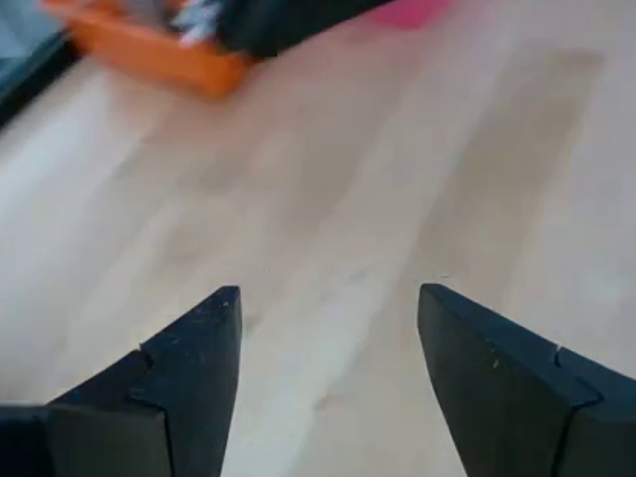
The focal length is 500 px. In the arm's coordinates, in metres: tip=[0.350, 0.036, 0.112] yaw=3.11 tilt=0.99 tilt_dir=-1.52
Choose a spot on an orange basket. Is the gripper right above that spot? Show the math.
Orange basket: pixel (143, 49)
Going straight down, the gripper lands at: (343, 432)
Error right in the image ≈ -0.110 m
Error up in the image ≈ 0.224 m
Image right, in the arm's axes = (cos(yaw), sin(yaw)) = (cos(3.11), sin(3.11)) = (-1.000, 0.032)
Image up, in the arm's axes = (-sin(yaw), cos(yaw)) = (-0.032, -1.000)
Move = error right × image right + error up × image up = -0.110 × (-1.000, 0.032) + 0.224 × (-0.032, -1.000) = (0.103, -0.228) m
New position = tip + move = (0.350, 0.036) + (0.103, -0.228) = (0.453, -0.192) m
Distance to move = √(0.103² + (-0.228)²) = 0.250 m
Lined up (within 0.02 m)? 0.250 ≥ 0.02, so no
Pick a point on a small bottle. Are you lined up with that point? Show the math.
Small bottle: pixel (143, 8)
Going straight down, the gripper lands at: (343, 432)
Error right in the image ≈ -0.120 m
Error up in the image ≈ 0.276 m
Image right, in the arm's axes = (cos(yaw), sin(yaw)) = (cos(3.11), sin(3.11)) = (-1.000, 0.032)
Image up, in the arm's axes = (-sin(yaw), cos(yaw)) = (-0.032, -1.000)
Move = error right × image right + error up × image up = -0.120 × (-1.000, 0.032) + 0.276 × (-0.032, -1.000) = (0.111, -0.280) m
New position = tip + move = (0.350, 0.036) + (0.111, -0.280) = (0.461, -0.244) m
Distance to move = √(0.111² + (-0.280)²) = 0.301 m
Lined up (within 0.02 m)? 0.301 ≥ 0.02, so no
